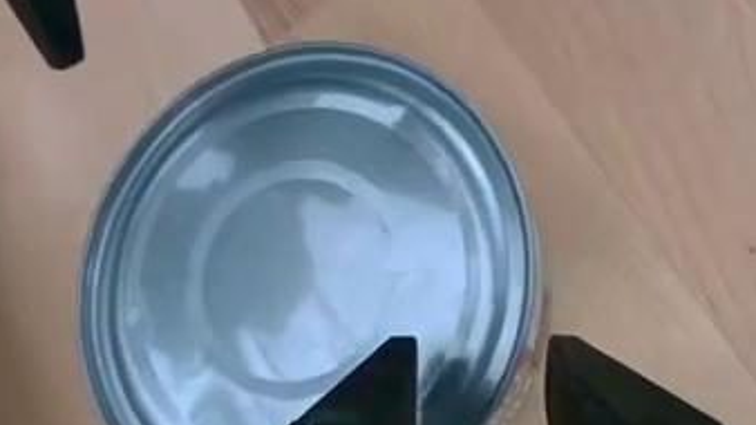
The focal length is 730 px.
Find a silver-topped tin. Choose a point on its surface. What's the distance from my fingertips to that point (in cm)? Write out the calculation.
Where the fingertips would meet: at (481, 376), depth ≈ 11.0 cm
Silver-topped tin: at (312, 229), depth ≈ 13.3 cm
Forward = object depth - fingertip depth = 13.3 - 11.0 = 2.3 cm
Right of the fingertips ≈ -2.9 cm
Down from the fingertips ≈ -2.3 cm
Distance = √(forward² + right² + down²) = √(2.3² + (-2.9)² + (-2.3)²) = 4.4 cm
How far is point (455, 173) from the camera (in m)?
0.126
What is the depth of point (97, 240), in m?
0.137
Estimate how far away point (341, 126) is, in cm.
13.4
